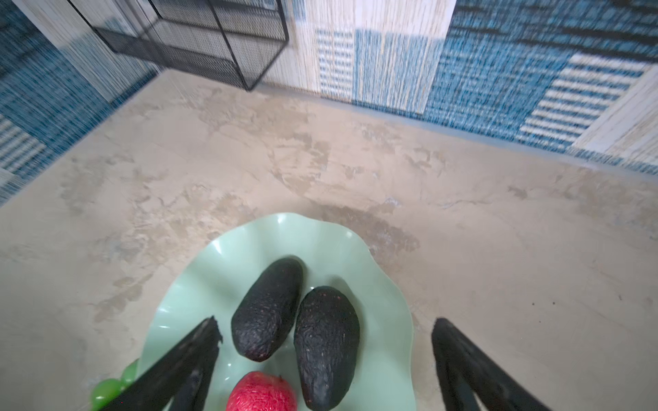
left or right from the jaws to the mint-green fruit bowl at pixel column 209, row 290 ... left
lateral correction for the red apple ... left
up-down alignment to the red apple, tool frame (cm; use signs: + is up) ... -12.2
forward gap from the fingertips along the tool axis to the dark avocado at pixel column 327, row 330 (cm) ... 7.2
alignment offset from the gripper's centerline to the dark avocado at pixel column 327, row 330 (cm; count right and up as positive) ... [0.4, -9.7]
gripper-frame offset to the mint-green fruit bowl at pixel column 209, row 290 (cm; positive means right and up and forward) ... [-12.0, -9.9, 11.8]
